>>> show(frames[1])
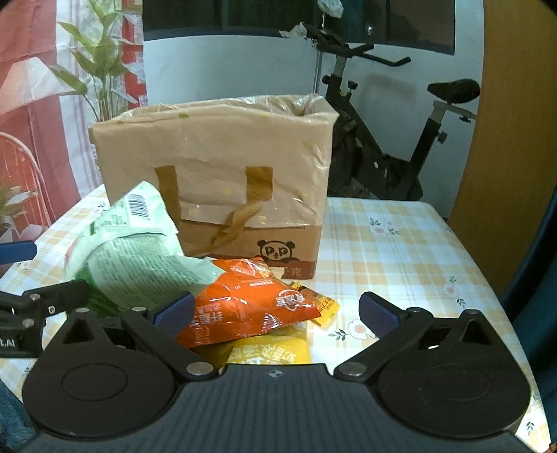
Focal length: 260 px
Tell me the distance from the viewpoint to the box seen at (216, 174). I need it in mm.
About 274 millimeters.
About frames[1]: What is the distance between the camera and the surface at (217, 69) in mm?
About 1155 millimeters.
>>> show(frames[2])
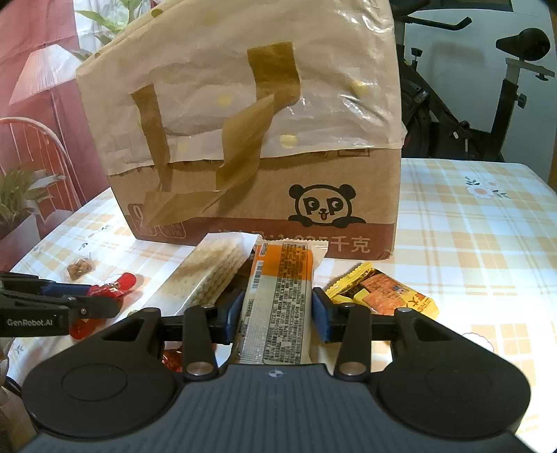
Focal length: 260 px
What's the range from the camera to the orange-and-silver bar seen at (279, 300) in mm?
About 118 millimeters.
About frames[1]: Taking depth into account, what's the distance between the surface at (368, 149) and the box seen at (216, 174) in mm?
About 1109 millimeters.
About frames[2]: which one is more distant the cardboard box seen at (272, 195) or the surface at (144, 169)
The surface at (144, 169).
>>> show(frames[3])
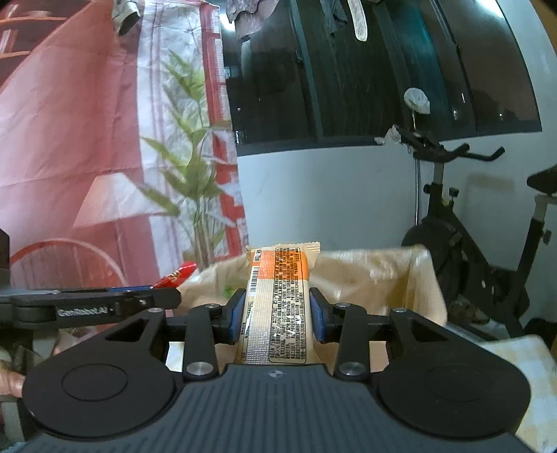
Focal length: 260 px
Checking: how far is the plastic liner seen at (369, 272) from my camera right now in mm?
About 358 millimeters.
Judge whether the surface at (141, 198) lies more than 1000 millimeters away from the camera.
No.
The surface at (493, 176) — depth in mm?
About 939 millimeters.
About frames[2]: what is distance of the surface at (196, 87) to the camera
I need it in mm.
About 155 millimeters.
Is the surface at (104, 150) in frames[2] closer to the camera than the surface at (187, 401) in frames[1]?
No.
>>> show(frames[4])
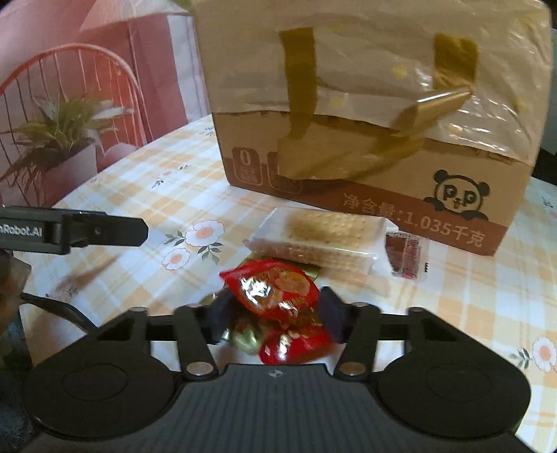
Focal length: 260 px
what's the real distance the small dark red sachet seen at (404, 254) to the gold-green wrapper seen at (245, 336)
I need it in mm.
About 136 millimeters.
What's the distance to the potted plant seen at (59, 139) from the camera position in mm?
About 372 millimeters.
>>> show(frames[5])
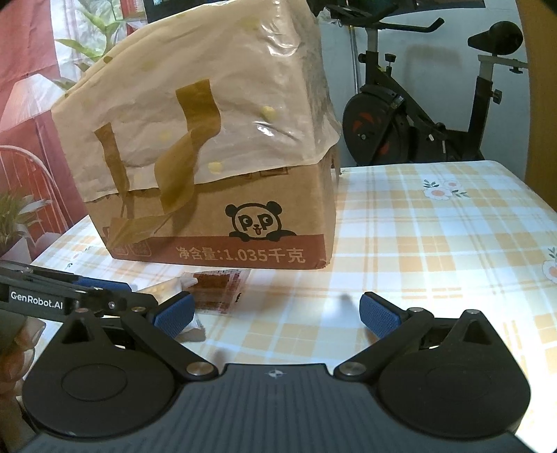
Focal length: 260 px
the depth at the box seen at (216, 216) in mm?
About 208 millimeters.
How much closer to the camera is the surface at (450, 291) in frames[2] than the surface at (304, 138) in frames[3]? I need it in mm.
1303 millimeters.
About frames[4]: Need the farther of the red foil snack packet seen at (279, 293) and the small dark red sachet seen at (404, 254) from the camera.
The small dark red sachet.
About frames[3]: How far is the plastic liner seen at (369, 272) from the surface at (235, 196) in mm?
About 656 millimeters.
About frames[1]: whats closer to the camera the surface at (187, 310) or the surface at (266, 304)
The surface at (187, 310).
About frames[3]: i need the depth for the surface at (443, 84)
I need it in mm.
About 1280 millimeters.
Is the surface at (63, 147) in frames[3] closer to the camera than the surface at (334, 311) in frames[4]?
No.
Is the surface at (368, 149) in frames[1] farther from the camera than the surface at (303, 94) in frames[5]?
Yes.
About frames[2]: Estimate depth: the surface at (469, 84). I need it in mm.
About 840 millimeters.
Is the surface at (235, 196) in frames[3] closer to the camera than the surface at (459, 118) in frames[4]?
No.
